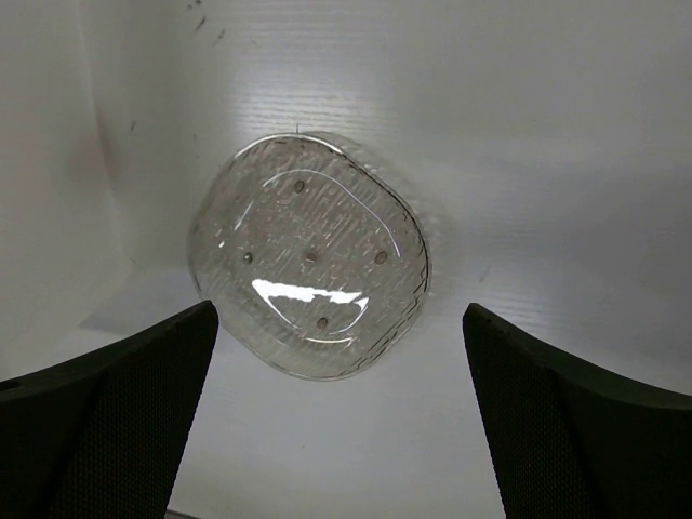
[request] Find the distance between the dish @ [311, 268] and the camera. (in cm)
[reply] 27.0
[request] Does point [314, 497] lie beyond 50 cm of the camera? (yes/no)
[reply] no
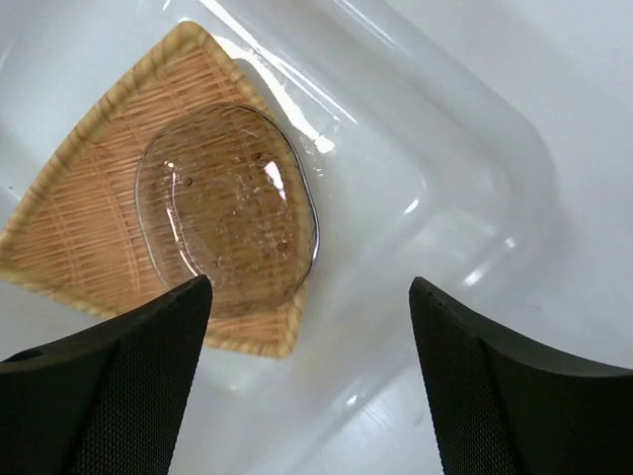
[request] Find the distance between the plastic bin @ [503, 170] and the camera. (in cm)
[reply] 26.4
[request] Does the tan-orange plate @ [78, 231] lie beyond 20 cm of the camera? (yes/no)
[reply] yes
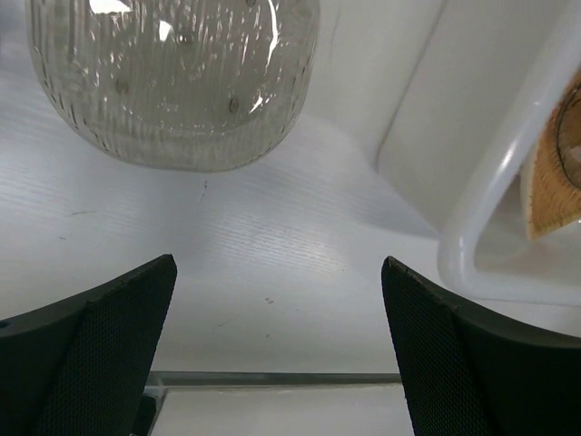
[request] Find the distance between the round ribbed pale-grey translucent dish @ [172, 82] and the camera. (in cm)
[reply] 20.8
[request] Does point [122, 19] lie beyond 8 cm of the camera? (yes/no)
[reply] yes
